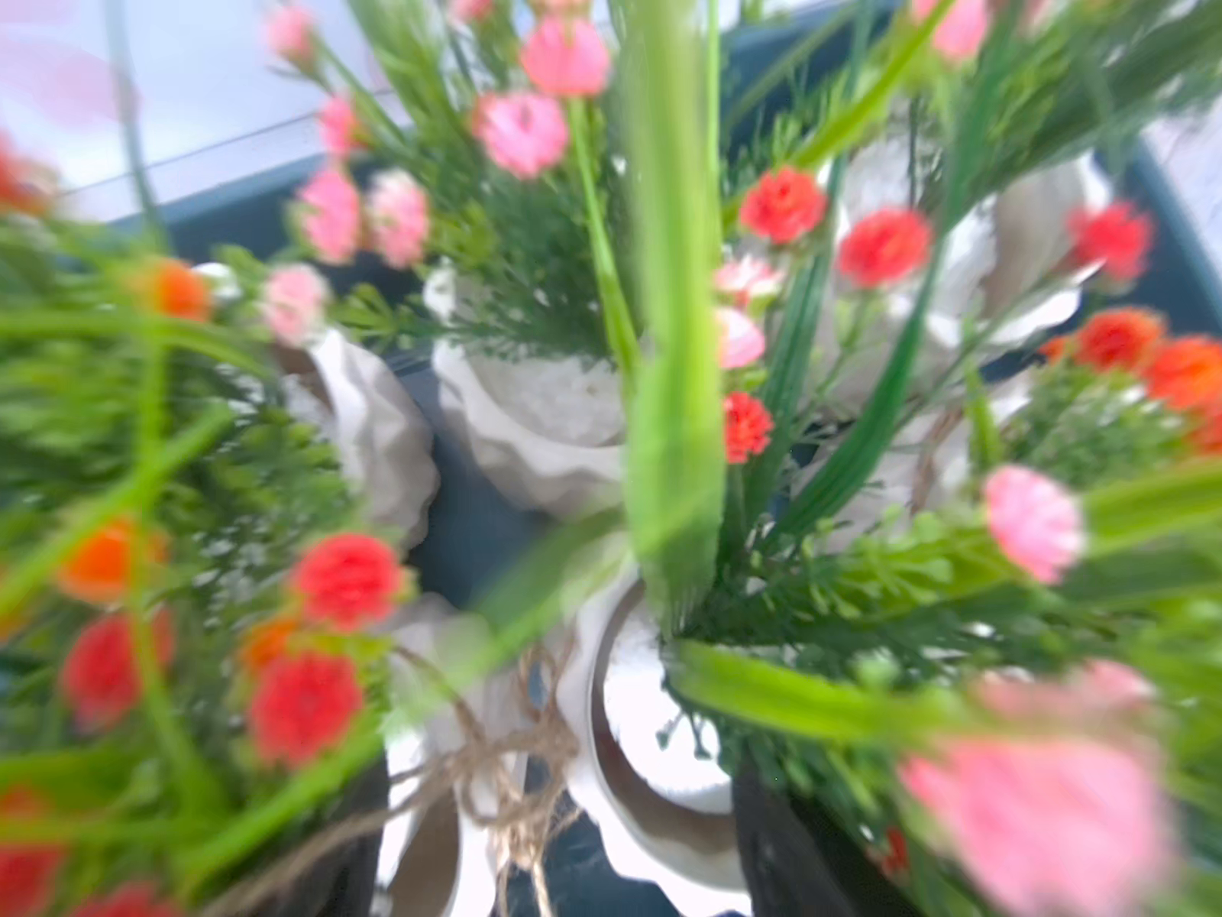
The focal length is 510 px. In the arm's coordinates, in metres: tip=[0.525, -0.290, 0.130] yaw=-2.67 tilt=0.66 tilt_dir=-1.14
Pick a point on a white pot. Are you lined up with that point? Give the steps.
White pot: at (557, 475)
Where the gripper would land if lowered straight down: (557, 713)
Error right in the picture: about 0.000 m
Error up in the picture: about 0.055 m
Picture right, in the arm's axes = (cos(yaw), sin(yaw)) = (cos(-2.67), sin(-2.67)) = (-0.891, -0.454)
Picture up, in the arm's axes = (-sin(yaw), cos(yaw)) = (0.454, -0.891)
Move = error right * picture right + error up * picture up = 0.000 * (-0.891, -0.454) + 0.055 * (0.454, -0.891) = (0.025, -0.049) m
Target = tip + move = (0.525, -0.290) + (0.025, -0.049) = (0.550, -0.339) m
Distance to move = sqrt(0.025^2 + (-0.049)^2) = 0.055 m
Lined up (within 0.02 m)? 0.055 >= 0.02, so no
